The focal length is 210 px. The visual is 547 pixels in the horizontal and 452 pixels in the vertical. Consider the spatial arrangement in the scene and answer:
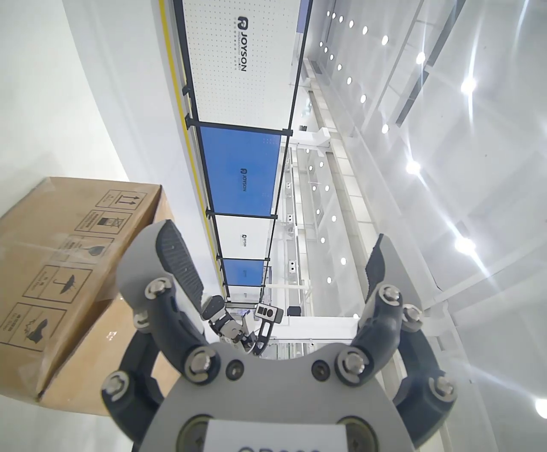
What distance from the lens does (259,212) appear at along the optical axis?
134.41 inches

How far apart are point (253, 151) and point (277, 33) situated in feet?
3.885

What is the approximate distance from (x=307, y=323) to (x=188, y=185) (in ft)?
19.155

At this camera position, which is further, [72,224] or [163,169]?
[163,169]

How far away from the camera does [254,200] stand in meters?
3.203

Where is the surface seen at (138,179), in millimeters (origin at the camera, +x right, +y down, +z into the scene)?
(-992, -331, 1404)

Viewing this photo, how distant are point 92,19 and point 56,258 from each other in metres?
1.341

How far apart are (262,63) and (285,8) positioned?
1.430 feet

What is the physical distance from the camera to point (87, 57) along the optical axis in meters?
0.846

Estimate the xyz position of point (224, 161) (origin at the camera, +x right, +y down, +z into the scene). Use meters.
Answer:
(-0.714, -0.844, 2.659)

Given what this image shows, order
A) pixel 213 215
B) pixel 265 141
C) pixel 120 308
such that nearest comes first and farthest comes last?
1. pixel 120 308
2. pixel 265 141
3. pixel 213 215

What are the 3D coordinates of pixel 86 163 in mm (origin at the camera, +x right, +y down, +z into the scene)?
(-327, -106, 329)

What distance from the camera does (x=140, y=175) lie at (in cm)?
143.9

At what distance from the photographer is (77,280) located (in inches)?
6.69

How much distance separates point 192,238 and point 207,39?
212.9cm

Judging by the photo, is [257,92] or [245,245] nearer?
[257,92]

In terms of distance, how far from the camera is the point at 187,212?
248.5 cm

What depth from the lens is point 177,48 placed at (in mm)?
1778

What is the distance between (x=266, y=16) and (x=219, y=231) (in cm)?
298.9

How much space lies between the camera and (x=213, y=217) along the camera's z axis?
3.437 meters

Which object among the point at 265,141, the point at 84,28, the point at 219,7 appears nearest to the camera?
the point at 84,28

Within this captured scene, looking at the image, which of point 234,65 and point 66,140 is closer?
point 66,140

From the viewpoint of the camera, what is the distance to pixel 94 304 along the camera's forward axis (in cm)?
16.8
